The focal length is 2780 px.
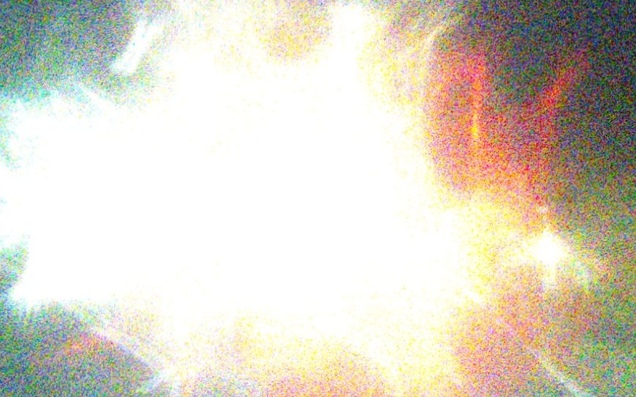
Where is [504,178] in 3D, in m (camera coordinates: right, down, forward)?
(2.32, -0.25, 34.60)

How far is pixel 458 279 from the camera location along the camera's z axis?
114 feet

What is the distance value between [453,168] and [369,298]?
1922 millimetres

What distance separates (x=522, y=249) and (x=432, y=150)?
65.6 inches

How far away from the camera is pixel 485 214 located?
34713mm

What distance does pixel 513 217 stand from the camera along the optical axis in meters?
34.8

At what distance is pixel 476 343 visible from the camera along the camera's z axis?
1365 inches

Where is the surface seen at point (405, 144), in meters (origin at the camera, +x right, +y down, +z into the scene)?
(1.09, -0.67, 34.66)

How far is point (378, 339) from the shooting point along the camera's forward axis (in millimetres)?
34608

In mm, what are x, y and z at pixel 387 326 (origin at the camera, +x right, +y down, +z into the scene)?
(859, 1587, 34572)

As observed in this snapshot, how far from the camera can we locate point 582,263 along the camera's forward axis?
130ft

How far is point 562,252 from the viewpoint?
39786 millimetres

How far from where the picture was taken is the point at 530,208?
34814 mm

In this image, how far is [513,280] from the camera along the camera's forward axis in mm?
34649

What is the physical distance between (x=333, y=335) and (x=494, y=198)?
8.65ft
